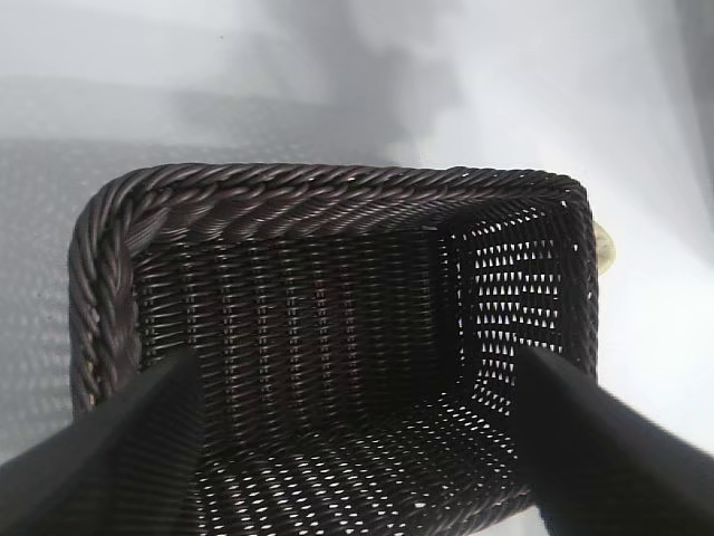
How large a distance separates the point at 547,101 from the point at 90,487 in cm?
46.3

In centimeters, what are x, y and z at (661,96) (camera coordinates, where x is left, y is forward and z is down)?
(-28.1, 54.9, -14.7)

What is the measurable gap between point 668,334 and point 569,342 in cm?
29.9

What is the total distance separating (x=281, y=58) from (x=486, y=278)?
18.7cm

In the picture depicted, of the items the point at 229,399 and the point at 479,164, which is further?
the point at 479,164

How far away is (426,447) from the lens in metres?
0.336

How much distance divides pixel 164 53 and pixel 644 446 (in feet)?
0.963

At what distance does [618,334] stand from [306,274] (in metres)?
0.329

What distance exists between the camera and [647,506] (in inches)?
3.31

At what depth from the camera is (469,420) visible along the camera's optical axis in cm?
36.5

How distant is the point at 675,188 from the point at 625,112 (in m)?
0.105

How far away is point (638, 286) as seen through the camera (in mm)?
539

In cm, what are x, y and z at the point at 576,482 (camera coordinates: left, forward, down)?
(-3.8, 10.3, 4.1)

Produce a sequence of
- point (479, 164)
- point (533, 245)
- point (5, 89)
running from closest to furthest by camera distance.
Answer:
point (5, 89), point (533, 245), point (479, 164)

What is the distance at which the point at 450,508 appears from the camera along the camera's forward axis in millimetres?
286

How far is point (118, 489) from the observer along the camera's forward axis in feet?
0.203

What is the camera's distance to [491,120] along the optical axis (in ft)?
1.418

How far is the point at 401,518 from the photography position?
0.277 meters

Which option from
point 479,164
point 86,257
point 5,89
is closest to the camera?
point 86,257

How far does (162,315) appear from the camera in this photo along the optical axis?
294 mm

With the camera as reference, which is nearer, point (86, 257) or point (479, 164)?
point (86, 257)

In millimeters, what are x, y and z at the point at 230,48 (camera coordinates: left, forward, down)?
(75, 323, -114)

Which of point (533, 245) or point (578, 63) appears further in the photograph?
point (578, 63)
